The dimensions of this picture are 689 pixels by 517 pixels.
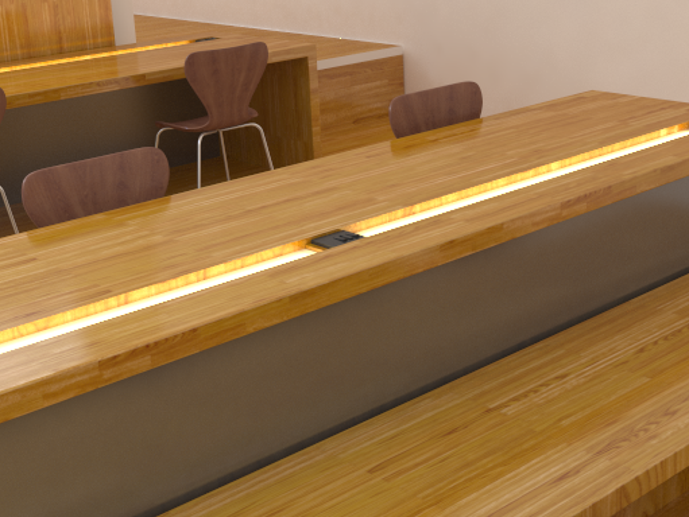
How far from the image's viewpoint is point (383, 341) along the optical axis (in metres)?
2.40

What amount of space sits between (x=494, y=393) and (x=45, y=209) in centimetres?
113

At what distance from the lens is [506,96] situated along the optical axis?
19.9 ft

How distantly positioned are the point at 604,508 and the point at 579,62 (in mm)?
3906

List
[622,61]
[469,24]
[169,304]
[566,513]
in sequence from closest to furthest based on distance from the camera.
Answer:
[566,513]
[169,304]
[622,61]
[469,24]

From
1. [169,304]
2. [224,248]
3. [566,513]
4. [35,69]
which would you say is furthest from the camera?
[35,69]

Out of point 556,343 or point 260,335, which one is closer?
point 260,335

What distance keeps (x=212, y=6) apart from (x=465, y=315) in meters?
5.70

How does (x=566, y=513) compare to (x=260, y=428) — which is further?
(x=260, y=428)

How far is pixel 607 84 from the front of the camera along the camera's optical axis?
556 cm

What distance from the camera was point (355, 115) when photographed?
6430 millimetres

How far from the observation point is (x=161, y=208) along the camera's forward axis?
2786 mm

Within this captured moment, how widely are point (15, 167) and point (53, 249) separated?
279 cm

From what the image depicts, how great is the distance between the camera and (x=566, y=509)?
2.03m

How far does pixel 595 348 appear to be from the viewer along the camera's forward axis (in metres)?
2.66

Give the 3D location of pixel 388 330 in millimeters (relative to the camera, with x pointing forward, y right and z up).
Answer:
(2400, 90, -143)

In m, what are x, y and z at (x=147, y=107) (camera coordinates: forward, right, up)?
(5.53, -0.90, 0.70)

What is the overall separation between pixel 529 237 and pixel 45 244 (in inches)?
41.0

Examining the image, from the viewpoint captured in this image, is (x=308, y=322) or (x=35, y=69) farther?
(x=35, y=69)

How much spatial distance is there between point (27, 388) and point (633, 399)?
1190mm

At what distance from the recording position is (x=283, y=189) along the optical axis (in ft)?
9.48

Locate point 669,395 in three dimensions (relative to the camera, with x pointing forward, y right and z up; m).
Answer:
(2.41, 0.66, -0.28)

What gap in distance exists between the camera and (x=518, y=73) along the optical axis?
5972mm
